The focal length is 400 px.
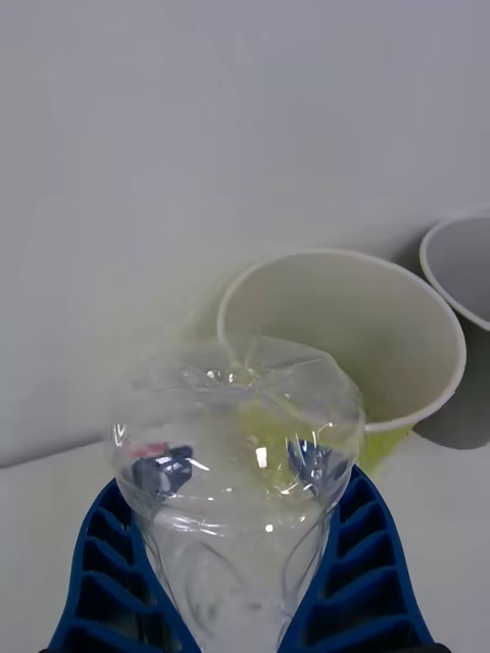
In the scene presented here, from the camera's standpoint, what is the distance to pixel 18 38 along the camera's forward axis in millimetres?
230

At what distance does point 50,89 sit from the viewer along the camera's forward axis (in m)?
0.250

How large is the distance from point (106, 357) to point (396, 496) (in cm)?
37.2

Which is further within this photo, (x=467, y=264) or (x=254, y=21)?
(x=467, y=264)

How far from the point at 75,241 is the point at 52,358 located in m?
0.143

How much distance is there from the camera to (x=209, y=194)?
33.6 cm

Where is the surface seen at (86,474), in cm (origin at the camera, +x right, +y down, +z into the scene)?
(-19.2, 17.9, 48.7)

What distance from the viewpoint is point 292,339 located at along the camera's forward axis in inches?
18.48

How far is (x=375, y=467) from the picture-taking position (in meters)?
0.493

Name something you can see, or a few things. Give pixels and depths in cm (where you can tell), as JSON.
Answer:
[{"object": "bottle", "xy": [240, 469]}, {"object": "gray bin", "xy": [460, 307], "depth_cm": 35.9}, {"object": "light green bin", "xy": [342, 337], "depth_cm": 45.9}]

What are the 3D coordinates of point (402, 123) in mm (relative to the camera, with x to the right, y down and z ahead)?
(141, -181, 351)

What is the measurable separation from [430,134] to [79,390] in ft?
1.463

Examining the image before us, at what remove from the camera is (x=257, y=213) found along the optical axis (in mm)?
365

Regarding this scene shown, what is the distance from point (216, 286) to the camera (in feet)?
1.349

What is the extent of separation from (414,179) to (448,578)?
41.1cm

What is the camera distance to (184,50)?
264 mm

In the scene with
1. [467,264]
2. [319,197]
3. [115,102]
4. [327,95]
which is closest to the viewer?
[115,102]

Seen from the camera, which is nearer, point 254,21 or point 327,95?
point 254,21
